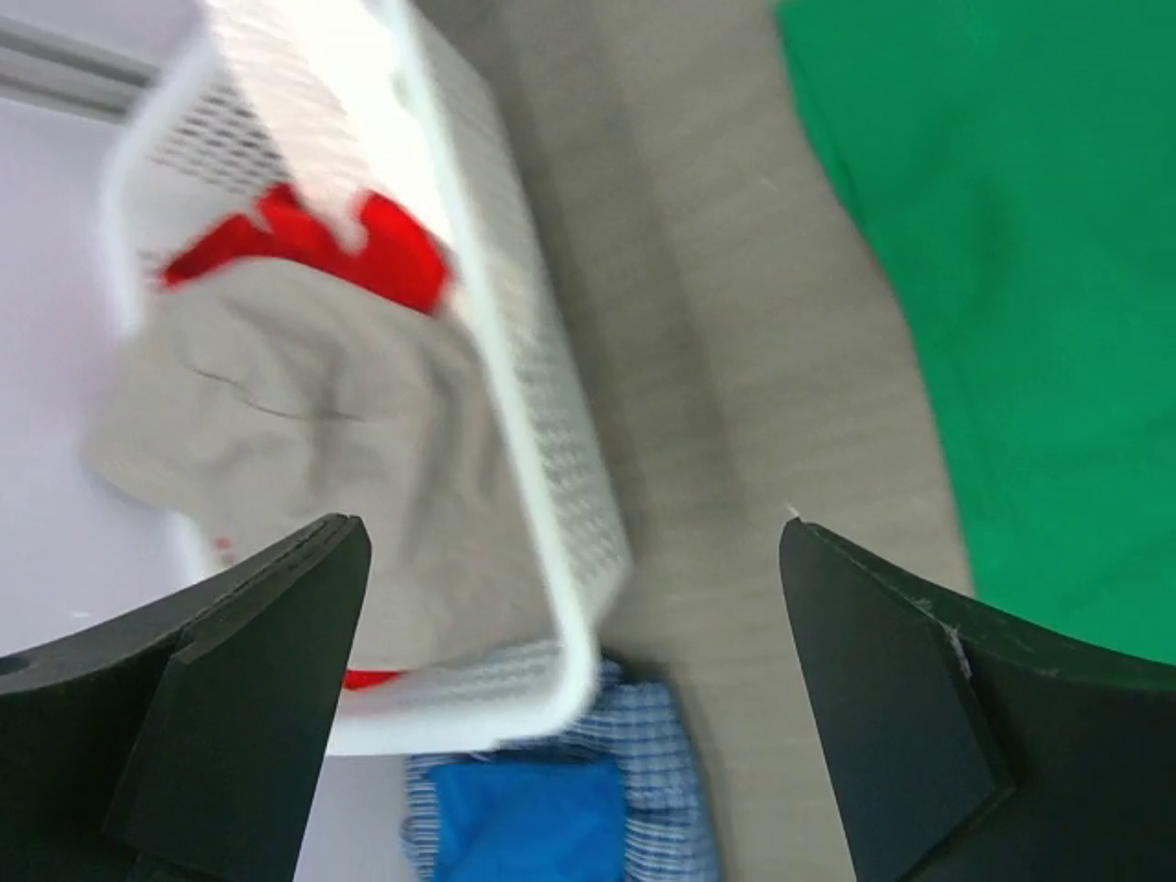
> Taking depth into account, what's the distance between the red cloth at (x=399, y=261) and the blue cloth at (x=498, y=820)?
274 millimeters
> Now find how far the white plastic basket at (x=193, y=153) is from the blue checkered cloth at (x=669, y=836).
443 millimeters
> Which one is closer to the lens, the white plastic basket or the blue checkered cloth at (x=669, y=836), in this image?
the blue checkered cloth
